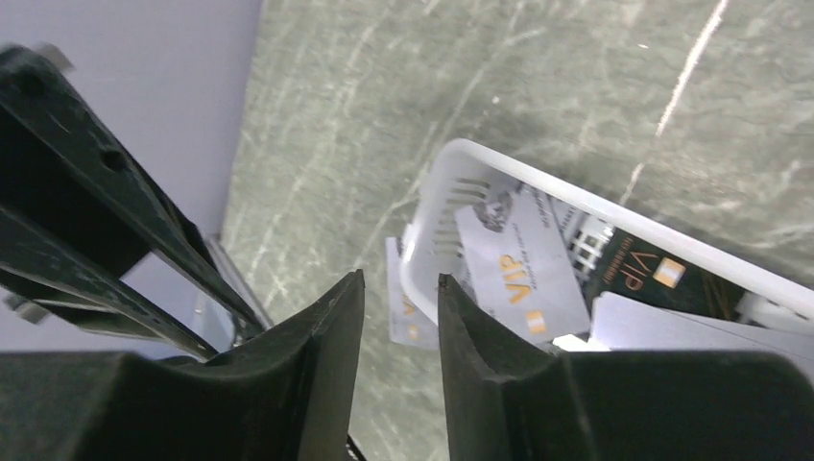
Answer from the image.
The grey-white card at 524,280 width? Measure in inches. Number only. 2.1
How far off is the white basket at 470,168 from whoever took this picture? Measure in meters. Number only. 0.252
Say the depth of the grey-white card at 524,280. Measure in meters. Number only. 0.229
